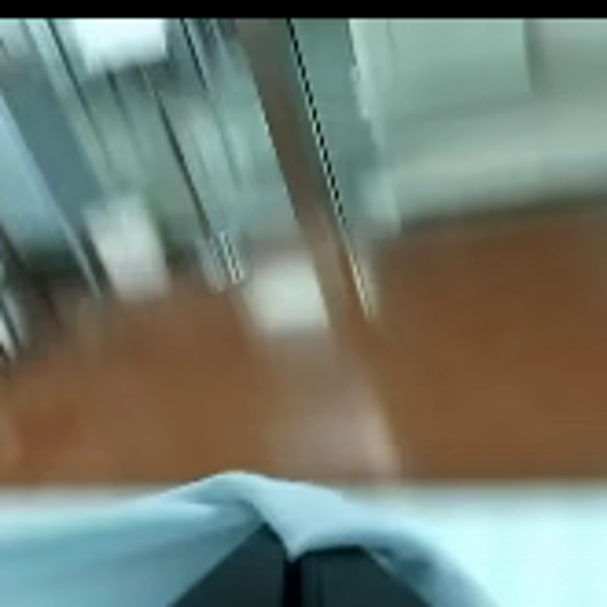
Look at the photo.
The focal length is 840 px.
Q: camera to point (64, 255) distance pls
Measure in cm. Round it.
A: Approx. 297 centimetres
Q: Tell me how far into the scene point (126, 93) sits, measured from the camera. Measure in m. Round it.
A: Approx. 2.73 metres
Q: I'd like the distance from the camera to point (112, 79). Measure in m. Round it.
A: Approx. 2.71 metres
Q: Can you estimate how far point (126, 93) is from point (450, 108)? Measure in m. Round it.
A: Approx. 1.05 metres
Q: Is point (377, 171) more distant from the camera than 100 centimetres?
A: Yes
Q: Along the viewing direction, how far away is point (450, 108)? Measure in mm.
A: Approx. 2307 millimetres
